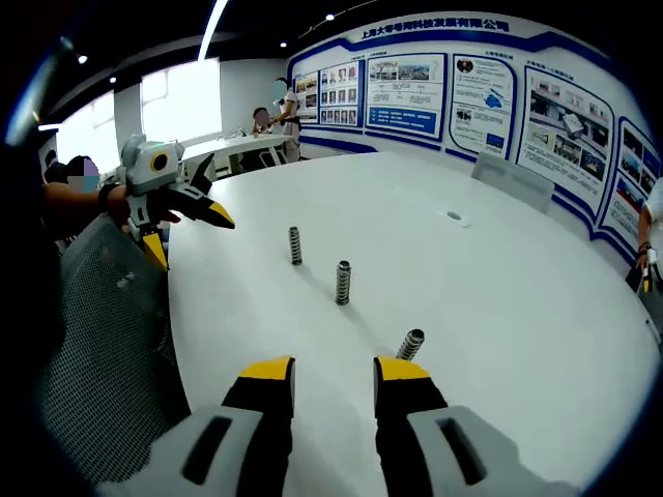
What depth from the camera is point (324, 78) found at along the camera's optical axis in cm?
272.8

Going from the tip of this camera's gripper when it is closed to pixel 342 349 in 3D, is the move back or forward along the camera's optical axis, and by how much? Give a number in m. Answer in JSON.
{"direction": "forward", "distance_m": 0.084}

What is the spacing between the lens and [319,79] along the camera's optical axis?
281.9 centimetres

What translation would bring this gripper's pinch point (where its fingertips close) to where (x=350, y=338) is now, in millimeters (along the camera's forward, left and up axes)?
(95, -12, -27)

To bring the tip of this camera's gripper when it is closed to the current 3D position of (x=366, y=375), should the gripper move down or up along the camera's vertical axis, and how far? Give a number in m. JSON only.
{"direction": "down", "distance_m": 0.053}

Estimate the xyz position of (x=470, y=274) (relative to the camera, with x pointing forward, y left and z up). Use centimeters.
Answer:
(30.4, -21.8, -3.2)

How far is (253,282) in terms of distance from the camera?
0.940 ft

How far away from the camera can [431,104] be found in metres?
1.73

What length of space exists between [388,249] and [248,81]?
183.02 inches

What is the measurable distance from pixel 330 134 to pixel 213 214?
138.99 inches

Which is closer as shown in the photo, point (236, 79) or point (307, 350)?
point (307, 350)

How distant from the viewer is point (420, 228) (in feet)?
1.37

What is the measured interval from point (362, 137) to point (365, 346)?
309.5 centimetres

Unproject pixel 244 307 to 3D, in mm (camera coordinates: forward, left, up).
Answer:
(250, 112, -65)

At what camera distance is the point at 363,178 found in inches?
26.87

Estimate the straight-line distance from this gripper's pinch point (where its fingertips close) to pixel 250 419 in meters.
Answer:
0.08

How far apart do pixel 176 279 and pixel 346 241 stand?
0.964 feet

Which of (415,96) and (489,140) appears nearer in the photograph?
(489,140)

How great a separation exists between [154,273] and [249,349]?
0.23 m

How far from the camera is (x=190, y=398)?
0.14m

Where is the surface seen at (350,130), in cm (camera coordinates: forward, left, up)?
(285.8, -22.5, 183.4)

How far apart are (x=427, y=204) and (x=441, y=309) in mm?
359

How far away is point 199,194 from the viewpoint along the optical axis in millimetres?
264

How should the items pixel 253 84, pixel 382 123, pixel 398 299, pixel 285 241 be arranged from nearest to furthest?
pixel 398 299 < pixel 285 241 < pixel 382 123 < pixel 253 84

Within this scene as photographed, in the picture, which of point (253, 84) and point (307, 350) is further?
point (253, 84)

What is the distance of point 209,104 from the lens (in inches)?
111.65

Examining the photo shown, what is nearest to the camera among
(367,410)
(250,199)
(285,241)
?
(367,410)
